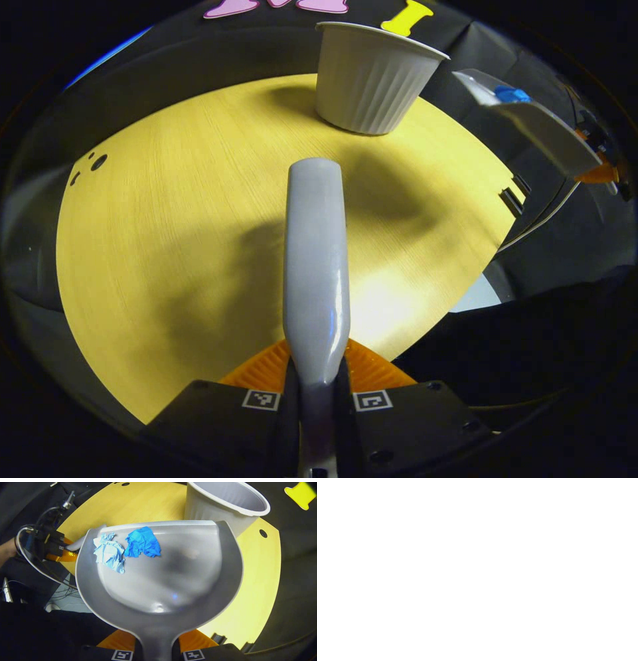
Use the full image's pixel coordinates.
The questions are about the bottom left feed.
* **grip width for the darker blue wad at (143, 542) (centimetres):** 4.4
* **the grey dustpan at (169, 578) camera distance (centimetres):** 15.5
